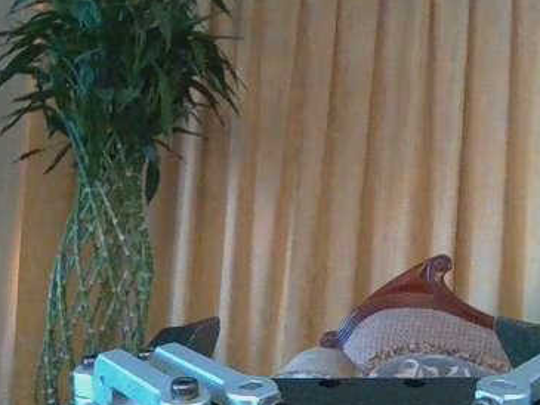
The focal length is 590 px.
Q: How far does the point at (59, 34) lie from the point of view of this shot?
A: ~1.69 m
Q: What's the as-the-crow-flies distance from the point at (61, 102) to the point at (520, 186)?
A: ~1.60 m
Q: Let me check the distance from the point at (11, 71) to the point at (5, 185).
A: ~0.91 m
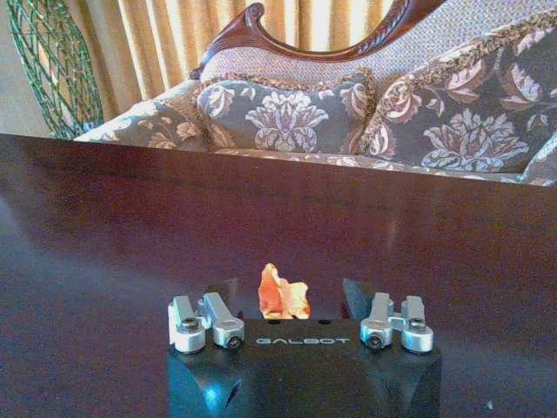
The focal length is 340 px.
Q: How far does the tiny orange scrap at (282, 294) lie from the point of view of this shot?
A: ~0.21 m
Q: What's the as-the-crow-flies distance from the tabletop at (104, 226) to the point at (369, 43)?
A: ~1.33 m
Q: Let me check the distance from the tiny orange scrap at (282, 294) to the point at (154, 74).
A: ~2.34 m
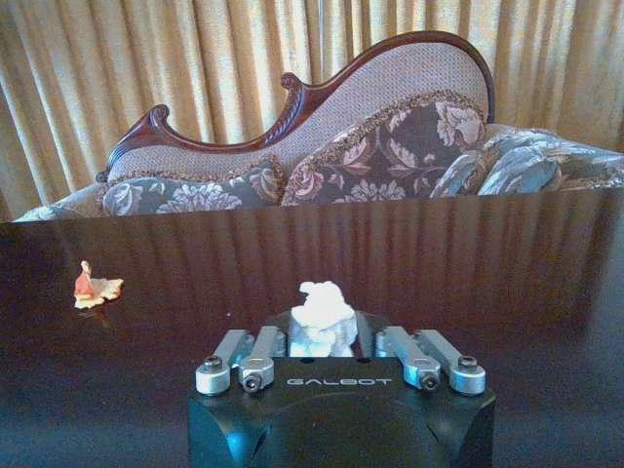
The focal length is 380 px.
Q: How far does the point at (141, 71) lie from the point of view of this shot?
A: ~1.99 m
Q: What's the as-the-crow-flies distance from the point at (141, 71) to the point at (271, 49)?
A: ~0.70 m
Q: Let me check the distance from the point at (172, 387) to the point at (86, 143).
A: ~2.37 m
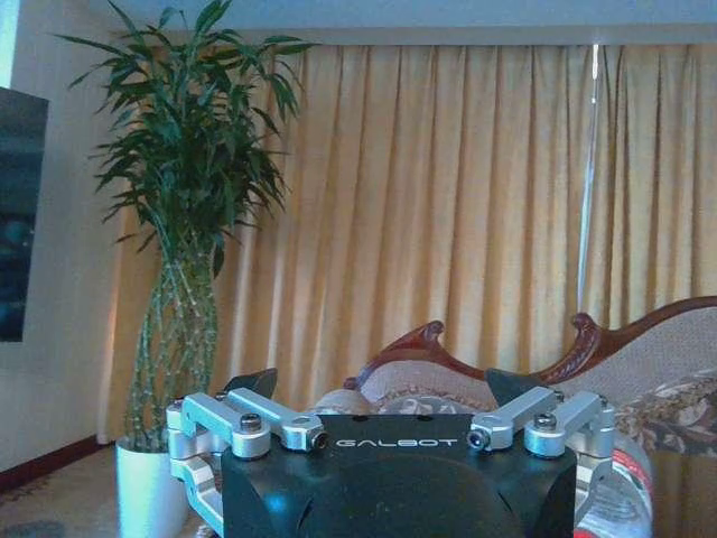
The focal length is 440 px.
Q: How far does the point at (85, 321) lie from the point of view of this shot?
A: ~2.27 m
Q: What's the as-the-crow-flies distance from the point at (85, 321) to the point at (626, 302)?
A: ~2.73 m
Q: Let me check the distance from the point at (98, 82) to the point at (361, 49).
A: ~1.38 m
